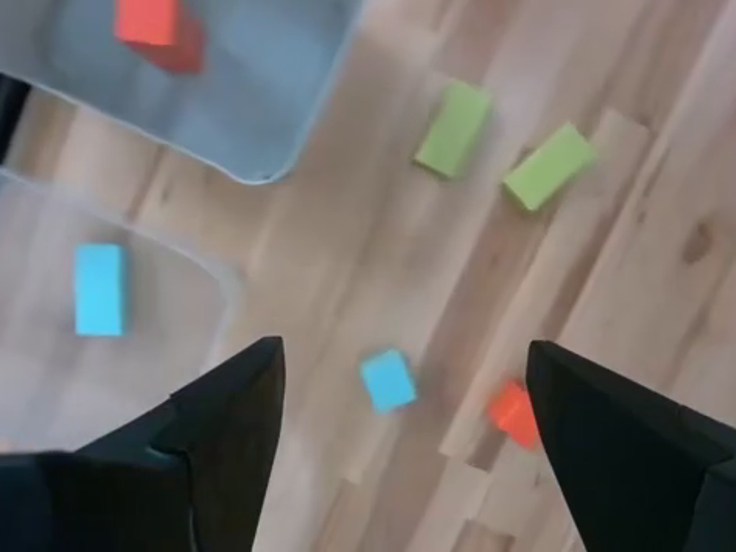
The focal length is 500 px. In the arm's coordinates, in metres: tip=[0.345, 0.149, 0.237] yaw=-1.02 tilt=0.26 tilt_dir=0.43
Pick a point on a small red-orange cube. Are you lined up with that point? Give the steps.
Small red-orange cube: pixel (512, 413)
Where the gripper would land: (380, 275)
Offset right in the image ~ 0.089 m
Offset up in the image ~ -0.094 m
Image right, in the arm's axes = (cos(yaw), sin(yaw)) = (cos(-1.02), sin(-1.02)) = (0.523, -0.852)
Image up, in the arm's axes = (-sin(yaw), cos(yaw)) = (0.852, 0.523)
Move = offset right * image right + offset up * image up = 0.089 * (0.523, -0.852) + (-0.094) * (0.852, 0.523) = (-0.034, -0.125) m
Goal = tip + move = (0.345, 0.149) + (-0.034, -0.125) = (0.311, 0.024) m
Length of the move = sqrt((-0.034)**2 + (-0.125)**2) = 0.130 m
Lined up (within 0.02 m)? 0.130 >= 0.02, so no
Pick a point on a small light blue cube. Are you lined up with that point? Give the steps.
Small light blue cube: pixel (385, 379)
Where the gripper would land: (380, 275)
Offset right in the image ~ 0.002 m
Offset up in the image ~ -0.068 m
Image right, in the arm's axes = (cos(yaw), sin(yaw)) = (cos(-1.02), sin(-1.02)) = (0.523, -0.852)
Image up, in the arm's axes = (-sin(yaw), cos(yaw)) = (0.852, 0.523)
Move = offset right * image right + offset up * image up = 0.002 * (0.523, -0.852) + (-0.068) * (0.852, 0.523) = (-0.057, -0.037) m
Goal = tip + move = (0.345, 0.149) + (-0.057, -0.037) = (0.288, 0.112) m
Length of the move = sqrt((-0.057)**2 + (-0.037)**2) = 0.068 m
Lined up (within 0.02 m)? 0.068 >= 0.02, so no
